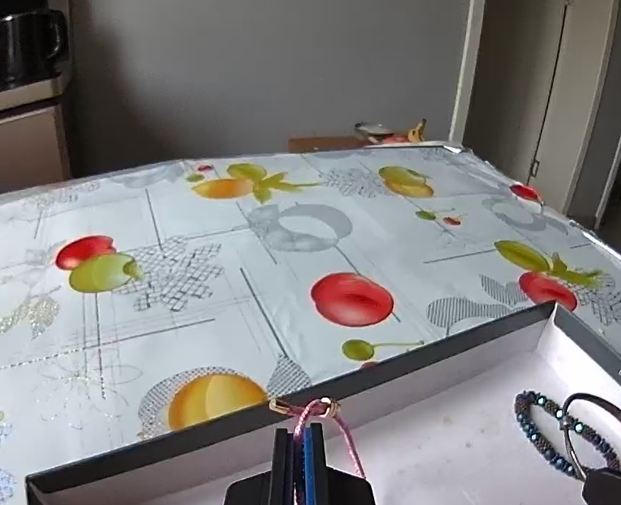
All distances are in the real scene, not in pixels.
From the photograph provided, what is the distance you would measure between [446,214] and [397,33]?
3.839ft

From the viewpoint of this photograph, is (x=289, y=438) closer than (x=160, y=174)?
Yes

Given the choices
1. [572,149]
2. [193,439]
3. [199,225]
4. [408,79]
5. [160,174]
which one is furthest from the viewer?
[572,149]

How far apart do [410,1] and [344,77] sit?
0.36 meters

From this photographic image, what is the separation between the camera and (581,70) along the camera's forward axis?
1.82 m

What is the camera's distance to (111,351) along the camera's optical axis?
244mm

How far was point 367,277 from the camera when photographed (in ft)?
1.06

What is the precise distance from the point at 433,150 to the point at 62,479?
0.59 metres

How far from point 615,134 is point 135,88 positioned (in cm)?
229.8

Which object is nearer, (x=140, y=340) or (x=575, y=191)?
(x=140, y=340)

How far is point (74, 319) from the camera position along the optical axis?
26.6cm

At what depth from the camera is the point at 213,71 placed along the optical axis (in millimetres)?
1221

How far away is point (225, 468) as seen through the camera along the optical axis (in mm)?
174

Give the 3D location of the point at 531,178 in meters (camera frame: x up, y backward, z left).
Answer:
(0.455, -2.296, -1.228)

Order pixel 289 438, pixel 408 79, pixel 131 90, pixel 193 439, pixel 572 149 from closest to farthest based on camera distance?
pixel 289 438, pixel 193 439, pixel 131 90, pixel 408 79, pixel 572 149

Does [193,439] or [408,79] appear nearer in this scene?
[193,439]

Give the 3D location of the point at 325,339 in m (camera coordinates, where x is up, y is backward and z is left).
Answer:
(-0.052, -0.265, -0.009)

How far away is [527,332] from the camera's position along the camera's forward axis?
246mm

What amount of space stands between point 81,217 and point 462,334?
0.35 m

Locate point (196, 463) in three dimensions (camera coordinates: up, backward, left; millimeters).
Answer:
(-85, -165, 47)

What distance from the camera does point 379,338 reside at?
10.58 inches

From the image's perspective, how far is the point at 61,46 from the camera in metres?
0.94

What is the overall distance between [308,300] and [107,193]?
26.7cm
